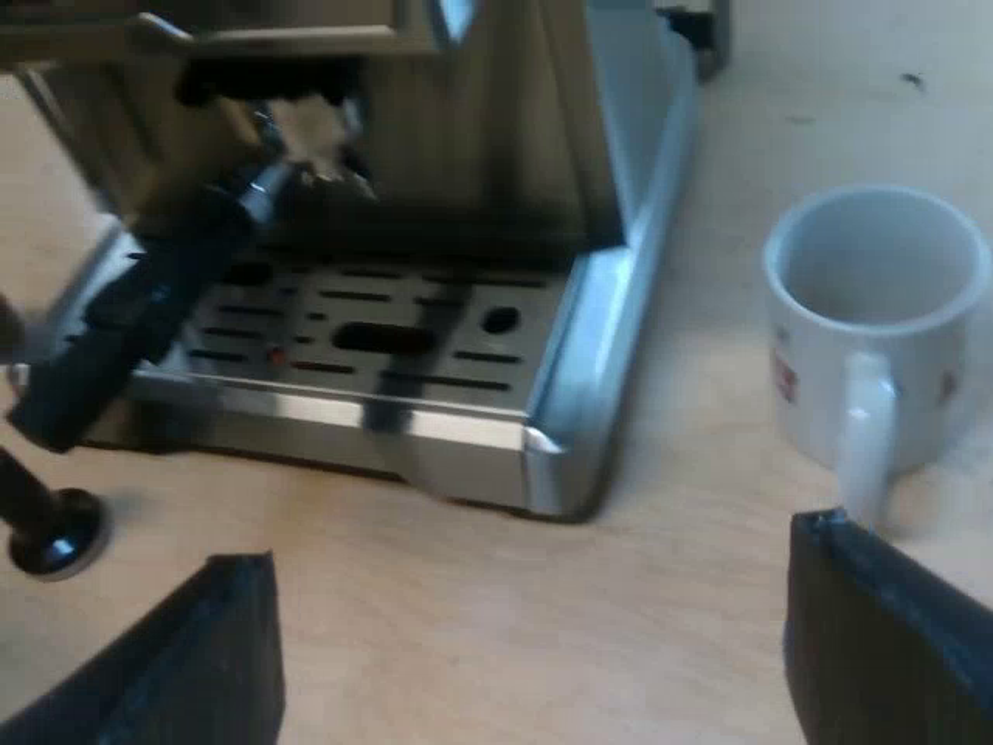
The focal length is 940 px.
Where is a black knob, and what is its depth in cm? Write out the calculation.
Pixel: (47, 526)
Edges: (17, 565), (55, 491)
Size in the image = √((55 − 17)² + (565 − 491)²) = 83 px
Actual size ≈ 4.3 cm
Distance = focal length × actual size ÷ size in the image = 940 × 4.3 ÷ 83 = 48.7 cm
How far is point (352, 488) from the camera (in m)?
0.478
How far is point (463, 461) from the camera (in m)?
0.421
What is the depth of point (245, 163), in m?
0.390
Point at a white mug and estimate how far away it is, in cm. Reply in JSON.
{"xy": [877, 311], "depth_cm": 43.2}
